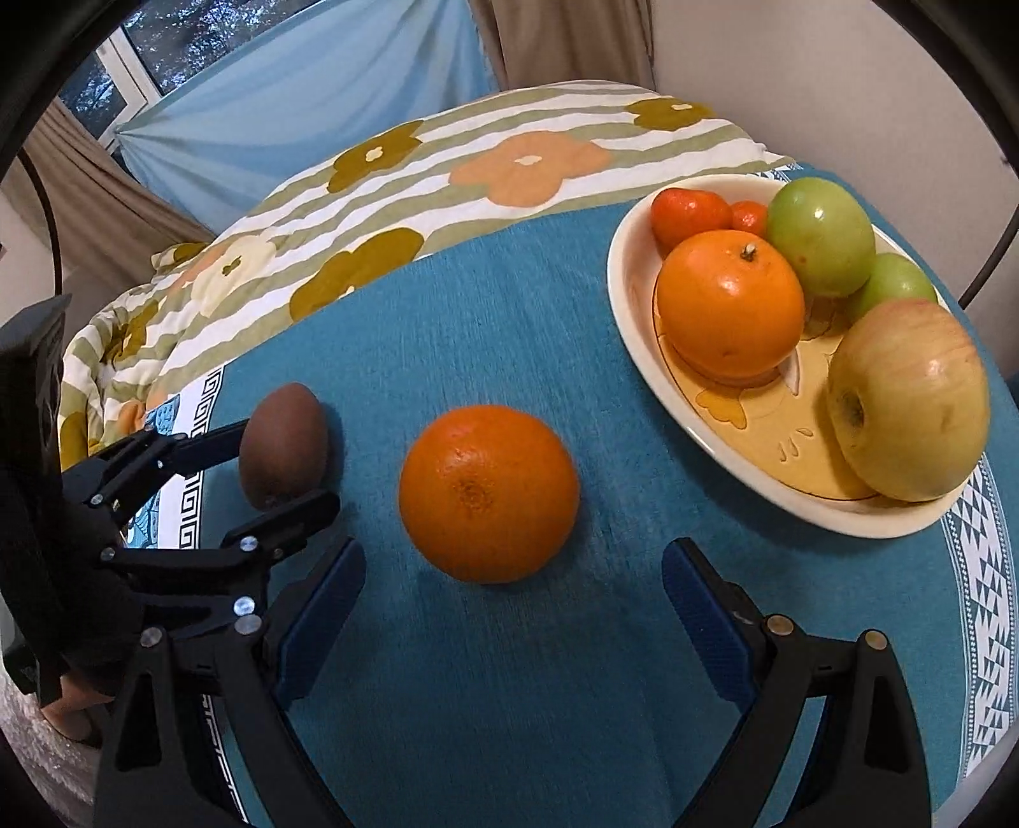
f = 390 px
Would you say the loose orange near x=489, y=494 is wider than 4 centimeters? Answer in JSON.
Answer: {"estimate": true}
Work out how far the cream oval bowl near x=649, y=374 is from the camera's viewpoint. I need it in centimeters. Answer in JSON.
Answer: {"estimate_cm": 12}
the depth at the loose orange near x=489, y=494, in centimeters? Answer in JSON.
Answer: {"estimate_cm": 11}
